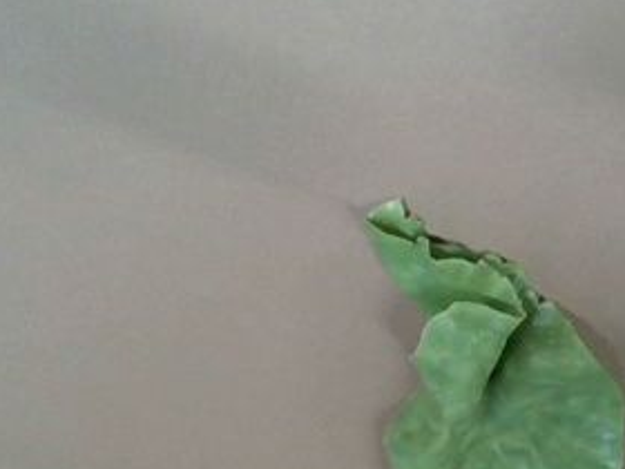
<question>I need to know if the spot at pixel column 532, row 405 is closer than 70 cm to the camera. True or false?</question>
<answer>true</answer>
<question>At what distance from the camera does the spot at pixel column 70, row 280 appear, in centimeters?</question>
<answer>Depth: 39 cm.</answer>
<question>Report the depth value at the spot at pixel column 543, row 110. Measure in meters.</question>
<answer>Depth: 0.30 m.</answer>
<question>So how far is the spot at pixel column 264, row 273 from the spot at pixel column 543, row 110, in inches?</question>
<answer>Best guess: 5 in.</answer>
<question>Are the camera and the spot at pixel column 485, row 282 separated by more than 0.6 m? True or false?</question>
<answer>false</answer>
